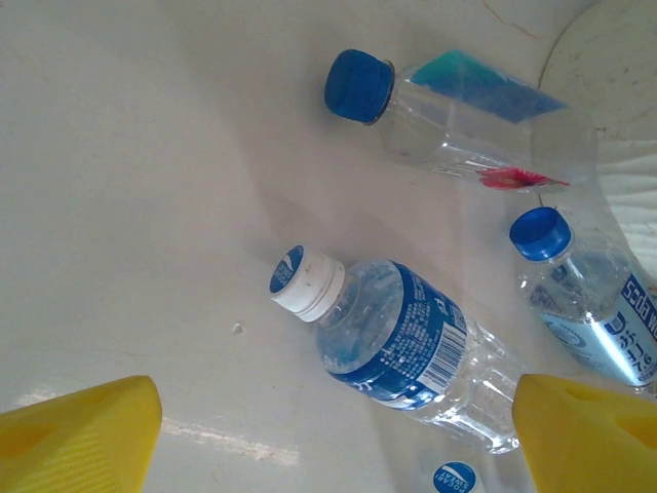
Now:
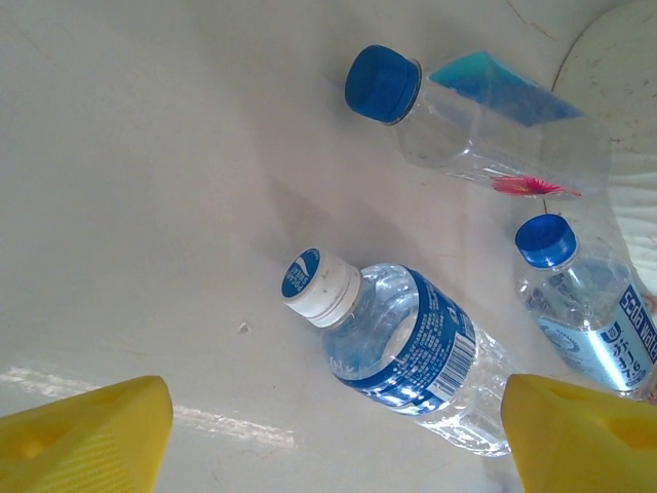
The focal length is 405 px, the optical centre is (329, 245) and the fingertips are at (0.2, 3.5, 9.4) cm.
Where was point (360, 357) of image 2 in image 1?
[349, 350]
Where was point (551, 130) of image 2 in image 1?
[538, 125]
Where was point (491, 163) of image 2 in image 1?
[471, 156]
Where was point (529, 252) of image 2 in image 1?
[523, 245]
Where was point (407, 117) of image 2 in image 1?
[384, 116]
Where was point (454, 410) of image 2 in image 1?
[449, 402]
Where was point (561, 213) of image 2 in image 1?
[556, 206]
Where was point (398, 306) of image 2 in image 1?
[383, 298]
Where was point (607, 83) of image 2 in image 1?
[589, 75]
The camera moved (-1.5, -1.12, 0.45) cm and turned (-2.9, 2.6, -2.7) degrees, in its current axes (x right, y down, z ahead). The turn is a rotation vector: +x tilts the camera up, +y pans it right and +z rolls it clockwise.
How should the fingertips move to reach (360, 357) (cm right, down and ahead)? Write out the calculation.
In image 1: (349, 350)
Lens distortion: small
Corrected for the turn = (349, 350) rotated by (2.9, -2.6, 2.7) degrees = (326, 329)
Shift in x = 326 - 360 = -34 px
Pixels from centre = 326 - 329 = -3 px
Depth = (focal length · move right - pixels from centre · move ahead) / shift = (405 · (-1.5) - (-3) · 0.45) / (-34) = (-607.5 - (-1.35)) / (-34) = -606.15 / (-34) = 17.8 cm
Right of the camera = (x - centre x) · depth / focal length = (360 - 329) · 17.8 / 405 = 1.4 cm
Down from the camera = (y - centre y) · depth / focal length = (357 - 245) · 17.8 / 405 = 4.9 cm
From the fingertips = (right, down, depth) - fingertips = (1.4, 4.9, 17.8) - (0.2, 3.5, 9.4) = (1.2, 1.4, 8.4) cm
Would the fingertips close on that exact spot? no
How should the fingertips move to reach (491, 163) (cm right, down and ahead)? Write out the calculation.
In image 1: (471, 156)
Lens distortion: small
Corrected for the turn = (471, 156) rotated by (2.9, -2.6, 2.7) degrees = (457, 142)
Shift in x = 457 - 491 = -34 px
Pixels from centre = 457 - 329 = 128 px
Depth = (focal length · move right - pixels from centre · move ahead) / shift = (405 · (-1.5) - 128 · 0.45) / (-34) = (-607.5 - 57.6) / (-34) = -665.1 / (-34) = 19.6 cm
Right of the camera = (x - centre x) · depth / focal length = (491 - 329) · 19.6 / 405 = 7.8 cm
Down from the camera = (y - centre y) · depth / focal length = (163 - 245) · 19.6 / 405 = -4.0 cm
From the fingertips = (right, down, depth) - fingertips = (7.8, -4.0, 19.6) - (0.2, 3.5, 9.4) = (7.6, -7.5, 10.2) cm
Would the fingertips close on that exact spot? no
